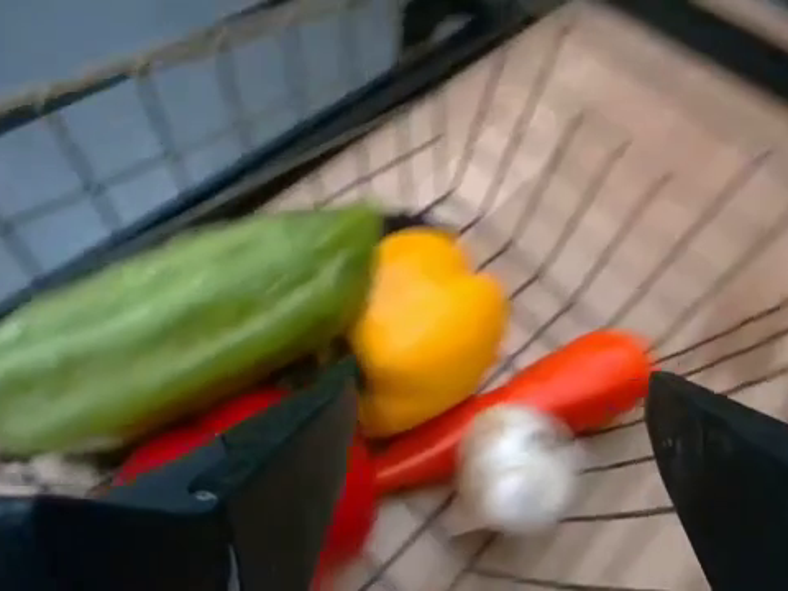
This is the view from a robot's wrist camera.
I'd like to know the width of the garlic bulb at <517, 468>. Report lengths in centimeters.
Around 4.6 cm, I'd say.
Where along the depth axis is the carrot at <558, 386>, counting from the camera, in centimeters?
It's roughly 23.8 cm from the lens.
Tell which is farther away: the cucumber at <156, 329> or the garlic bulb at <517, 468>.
The farther one is the garlic bulb.
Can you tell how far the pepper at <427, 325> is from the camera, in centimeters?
That's 21.0 cm.
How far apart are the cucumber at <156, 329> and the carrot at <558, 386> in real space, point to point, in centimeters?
16.1 cm or so.
